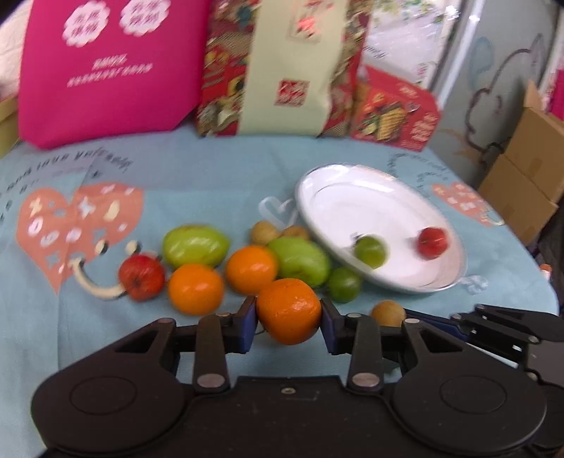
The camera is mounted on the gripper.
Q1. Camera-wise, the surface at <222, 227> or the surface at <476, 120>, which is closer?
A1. The surface at <222, 227>, I think.

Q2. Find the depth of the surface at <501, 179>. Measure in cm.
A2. It's roughly 83.2 cm from the lens.

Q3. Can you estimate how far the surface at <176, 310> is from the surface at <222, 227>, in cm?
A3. It's about 9.2 cm.

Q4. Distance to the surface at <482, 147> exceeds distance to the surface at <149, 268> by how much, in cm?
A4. The surface at <482, 147> sits 70.6 cm further back.

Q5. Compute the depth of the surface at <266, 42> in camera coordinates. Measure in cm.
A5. Estimated at 26.4 cm.

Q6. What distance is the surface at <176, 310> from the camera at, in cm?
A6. Estimated at 16.0 cm.

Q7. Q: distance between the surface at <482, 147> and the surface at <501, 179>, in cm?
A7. My estimate is 16.5 cm.

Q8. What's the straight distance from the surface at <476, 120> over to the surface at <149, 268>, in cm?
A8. I'd say 110.6 cm.

